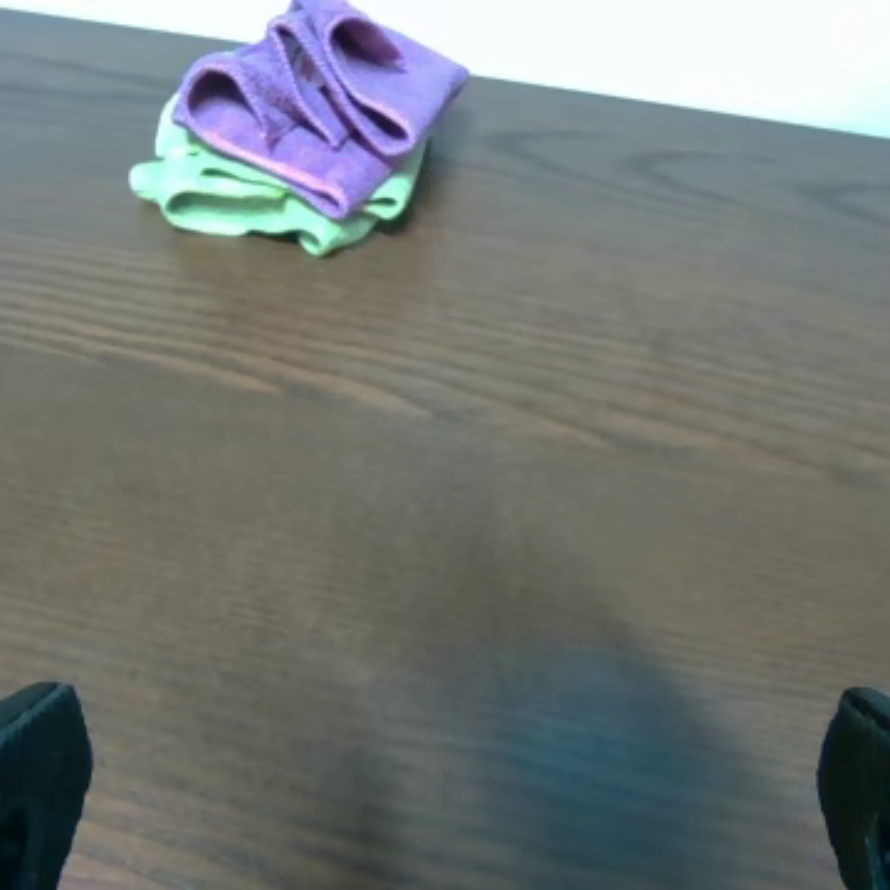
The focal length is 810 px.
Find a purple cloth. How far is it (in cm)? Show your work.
Location: (334, 82)
Endpoints: (239, 49), (409, 150)
Span in pixels = √((409 − 239)² + (150 − 49)²) = 198 px
Physical span ≈ 8.5 cm
Depth = focal length × physical span / span in pixels = 810 × 8.5 / 198 = 34.8 cm
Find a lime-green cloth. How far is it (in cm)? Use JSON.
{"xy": [221, 199], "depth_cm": 37.8}
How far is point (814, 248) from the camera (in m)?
0.441
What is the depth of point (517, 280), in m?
0.392
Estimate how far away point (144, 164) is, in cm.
39.5
